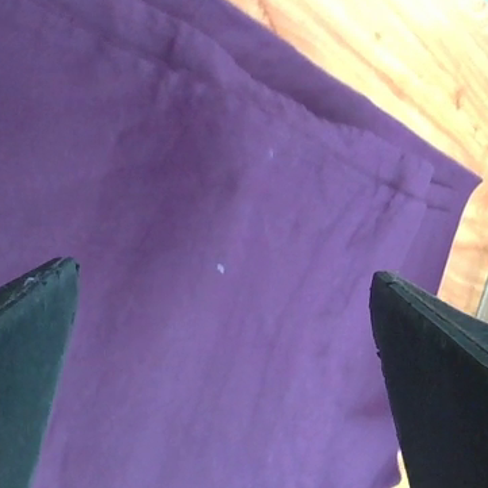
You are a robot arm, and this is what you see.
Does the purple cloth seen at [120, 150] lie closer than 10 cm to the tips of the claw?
yes
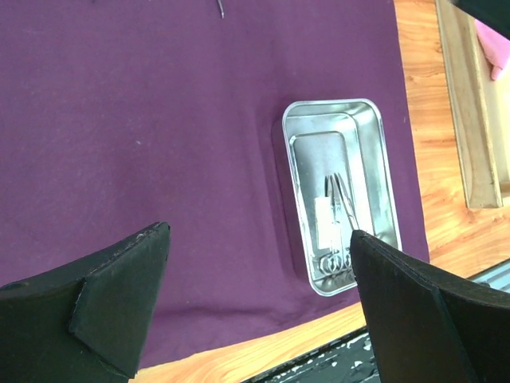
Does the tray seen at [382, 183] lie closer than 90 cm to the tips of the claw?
yes
